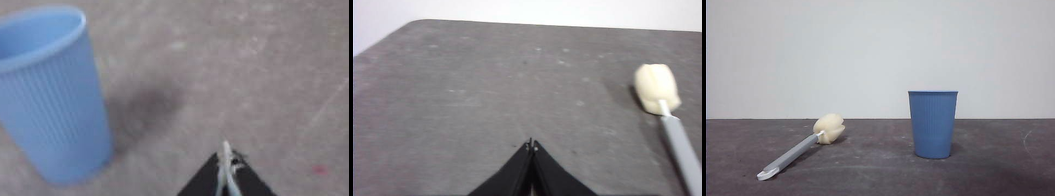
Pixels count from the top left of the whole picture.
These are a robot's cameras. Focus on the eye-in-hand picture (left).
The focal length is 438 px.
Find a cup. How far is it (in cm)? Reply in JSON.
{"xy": [40, 91], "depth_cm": 27.2}
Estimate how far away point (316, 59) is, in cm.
41.3
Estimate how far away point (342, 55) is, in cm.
41.0
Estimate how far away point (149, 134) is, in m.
0.36
